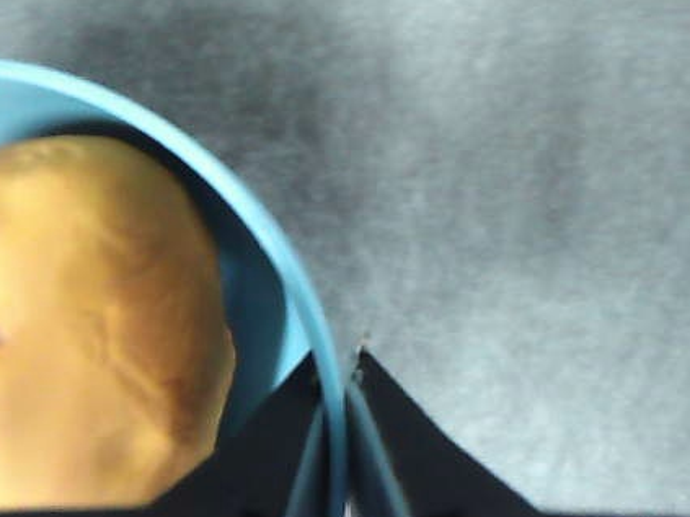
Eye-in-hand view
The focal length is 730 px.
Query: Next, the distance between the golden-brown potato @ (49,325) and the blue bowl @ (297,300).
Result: 3.8cm
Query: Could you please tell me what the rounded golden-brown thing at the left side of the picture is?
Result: It looks like a potato, or a similar rounded golden-brown food item.
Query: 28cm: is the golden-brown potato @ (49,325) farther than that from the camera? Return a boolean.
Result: false
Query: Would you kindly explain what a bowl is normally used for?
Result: A bowl is normally used for holding or serving food.
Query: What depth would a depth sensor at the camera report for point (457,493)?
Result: 8.5cm
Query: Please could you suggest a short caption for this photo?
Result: Golden-brown food in a blue bowl
